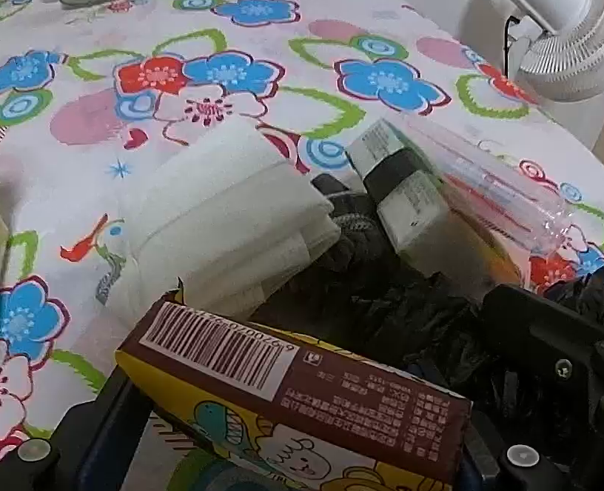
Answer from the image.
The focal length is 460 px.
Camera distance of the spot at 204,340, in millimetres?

90 millimetres

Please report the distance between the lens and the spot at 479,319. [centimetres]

12.1 centimetres

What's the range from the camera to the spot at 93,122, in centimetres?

25.0 centimetres

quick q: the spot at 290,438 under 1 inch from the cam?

no

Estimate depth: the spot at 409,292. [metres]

0.135 metres

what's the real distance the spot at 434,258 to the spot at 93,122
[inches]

8.6 inches

